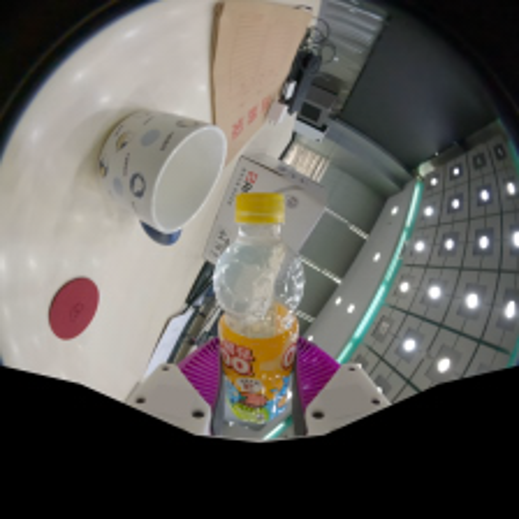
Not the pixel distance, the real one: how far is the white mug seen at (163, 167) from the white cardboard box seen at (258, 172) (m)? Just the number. 0.358
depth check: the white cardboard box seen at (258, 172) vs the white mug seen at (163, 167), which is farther white cardboard box
